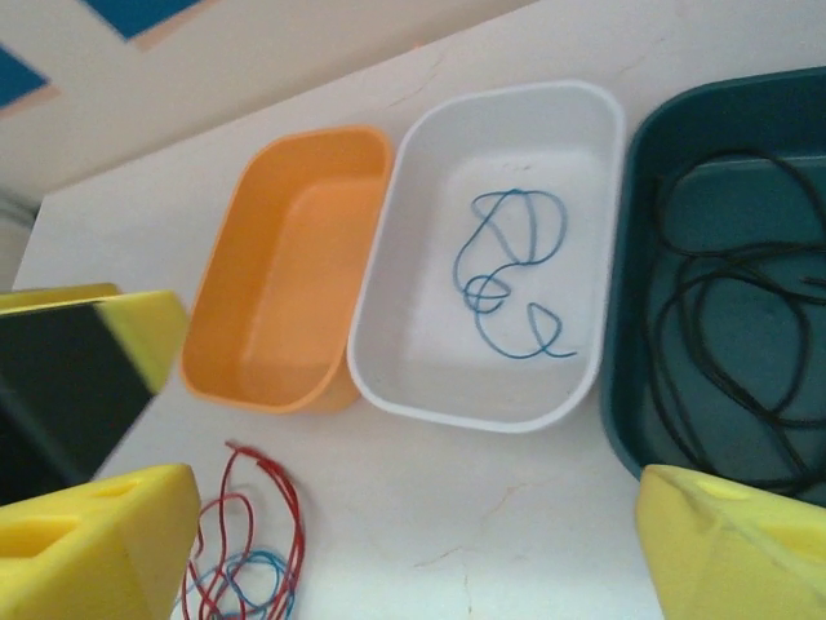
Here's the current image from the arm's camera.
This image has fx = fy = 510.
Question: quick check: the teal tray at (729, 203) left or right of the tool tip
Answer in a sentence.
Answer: With respect to the fingers, the teal tray at (729, 203) is located on the right.

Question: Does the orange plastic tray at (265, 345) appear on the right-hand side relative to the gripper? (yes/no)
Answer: No

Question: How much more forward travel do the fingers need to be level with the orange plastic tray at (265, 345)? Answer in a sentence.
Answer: The axial distance from the jaws to the orange plastic tray at (265, 345) is 12.9 in.

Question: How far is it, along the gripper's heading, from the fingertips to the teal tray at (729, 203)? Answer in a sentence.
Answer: In the pointing direction, the distance still to close between the jaws and the teal tray at (729, 203) is 10.3 in.

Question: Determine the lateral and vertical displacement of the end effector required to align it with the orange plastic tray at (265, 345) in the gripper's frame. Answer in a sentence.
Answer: To line the gripper up with the orange plastic tray at (265, 345) in its own frame, it should move 5.4 in left and 6.4 in down.

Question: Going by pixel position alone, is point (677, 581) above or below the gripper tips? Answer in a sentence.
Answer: Point (677, 581) appears below the gripper tips in the photo.

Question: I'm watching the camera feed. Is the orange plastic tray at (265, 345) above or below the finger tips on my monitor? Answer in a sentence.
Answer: The orange plastic tray at (265, 345) appears above the finger tips in the photo.

